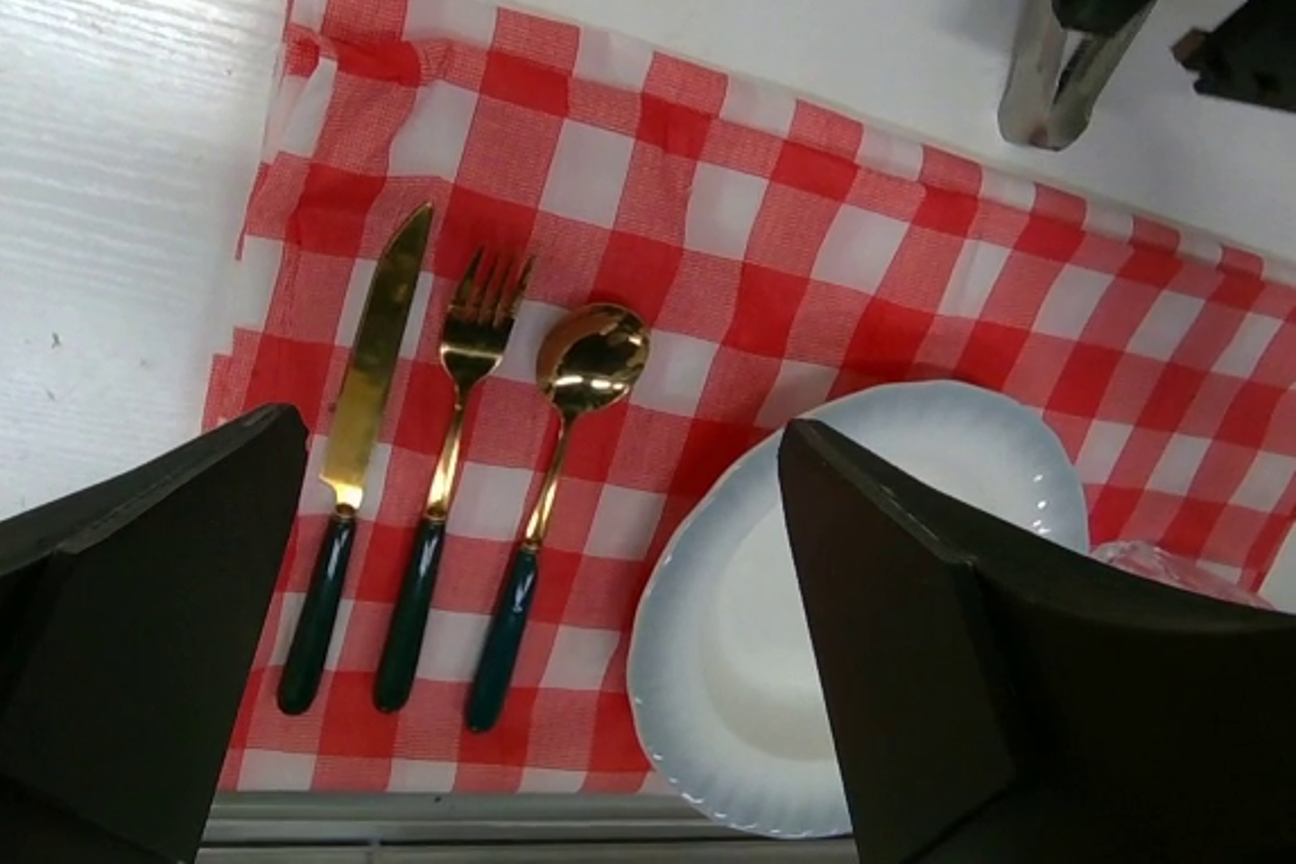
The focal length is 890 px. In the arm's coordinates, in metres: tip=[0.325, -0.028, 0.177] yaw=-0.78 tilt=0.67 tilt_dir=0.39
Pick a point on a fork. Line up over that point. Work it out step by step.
Fork: at (489, 297)
Where the gripper would land: (414, 256)
Error right in the picture ~ 0.024 m
Error up in the picture ~ -0.016 m
Picture right, in the arm's axes = (cos(yaw), sin(yaw)) = (cos(-0.78), sin(-0.78)) = (0.711, -0.703)
Picture up, in the arm's axes = (-sin(yaw), cos(yaw)) = (0.703, 0.711)
Move = error right * picture right + error up * picture up = 0.024 * (0.711, -0.703) + (-0.016) * (0.703, 0.711) = (0.006, -0.028) m
New position = tip + move = (0.325, -0.028) + (0.006, -0.028) = (0.331, -0.056) m
Length of the move = sqrt(0.006**2 + (-0.028)**2) = 0.029 m
Lined up already (within 0.02 m)? 0.029 >= 0.02, so no
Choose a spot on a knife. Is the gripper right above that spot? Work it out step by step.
Knife: at (358, 410)
Where the gripper would land: (414, 256)
Error right in the picture ~ -0.022 m
Error up in the picture ~ -0.054 m
Picture right, in the arm's axes = (cos(yaw), sin(yaw)) = (cos(-0.78), sin(-0.78)) = (0.711, -0.703)
Picture up, in the arm's axes = (-sin(yaw), cos(yaw)) = (0.703, 0.711)
Move = error right * picture right + error up * picture up = -0.022 * (0.711, -0.703) + (-0.054) * (0.703, 0.711) = (-0.054, -0.023) m
New position = tip + move = (0.325, -0.028) + (-0.054, -0.023) = (0.271, -0.051) m
Length of the move = sqrt((-0.054)**2 + (-0.023)**2) = 0.059 m
Lined up (within 0.02 m)? 0.059 >= 0.02, so no
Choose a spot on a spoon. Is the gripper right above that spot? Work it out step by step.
Spoon: at (595, 349)
Where the gripper would land: (414, 256)
Error right in the picture ~ 0.058 m
Error up in the picture ~ -0.033 m
Picture right, in the arm's axes = (cos(yaw), sin(yaw)) = (cos(-0.78), sin(-0.78)) = (0.711, -0.703)
Picture up, in the arm's axes = (-sin(yaw), cos(yaw)) = (0.703, 0.711)
Move = error right * picture right + error up * picture up = 0.058 * (0.711, -0.703) + (-0.033) * (0.703, 0.711) = (0.018, -0.064) m
New position = tip + move = (0.325, -0.028) + (0.018, -0.064) = (0.343, -0.092) m
Length of the move = sqrt(0.018**2 + (-0.064)**2) = 0.066 m
Lined up (within 0.02 m)? 0.066 >= 0.02, so no
